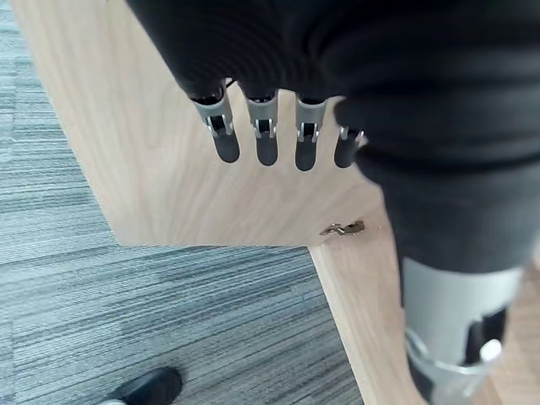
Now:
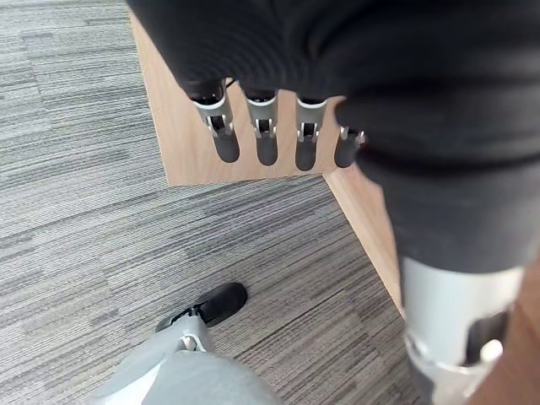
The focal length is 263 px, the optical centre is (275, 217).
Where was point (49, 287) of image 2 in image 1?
out of view
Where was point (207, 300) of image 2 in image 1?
[129, 394]
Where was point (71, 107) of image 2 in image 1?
[41, 140]
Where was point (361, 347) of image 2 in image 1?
out of view
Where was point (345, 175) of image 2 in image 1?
[330, 253]
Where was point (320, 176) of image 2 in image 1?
[304, 247]
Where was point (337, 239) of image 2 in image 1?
[313, 325]
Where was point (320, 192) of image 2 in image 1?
[301, 265]
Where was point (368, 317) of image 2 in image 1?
out of view
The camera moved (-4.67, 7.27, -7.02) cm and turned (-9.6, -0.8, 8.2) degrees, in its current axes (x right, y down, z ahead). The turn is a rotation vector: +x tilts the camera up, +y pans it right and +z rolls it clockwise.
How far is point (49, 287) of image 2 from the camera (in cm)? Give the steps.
In image 1: out of view, so can't triangulate
Estimated depth ≈ 49.3 cm
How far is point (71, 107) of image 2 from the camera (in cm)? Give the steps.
In image 1: (41, 140)
Lens distortion: small
With the camera's turn undone = (41, 140) rotated by (9.6, 0.8, -8.2) degrees = (23, 127)
Shift in x = 23 - 71 = -48 px
Pixels from centre = 23 - 275 = -252 px
Depth = (focal length * move right - pixels from centre * move ahead) / shift = (263 * (-4.67) - (-252) * (-7.02)) / (-48) = (-1228.21 - 1769.04) / (-48) = -2997.25 / (-48) = 62.4 cm
